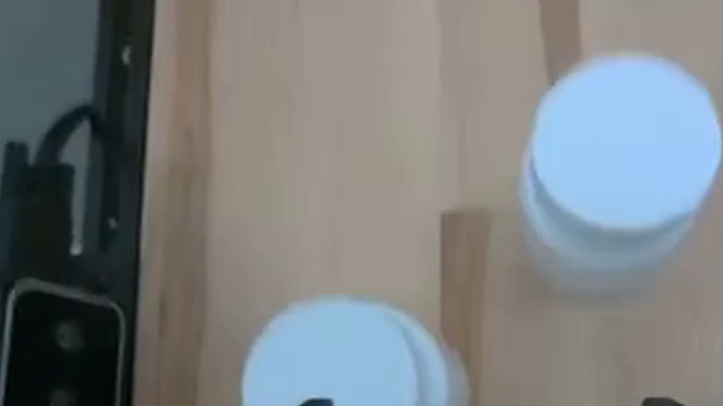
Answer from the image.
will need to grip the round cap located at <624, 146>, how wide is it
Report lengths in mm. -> 35 mm
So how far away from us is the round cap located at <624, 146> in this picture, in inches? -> 5.1 in
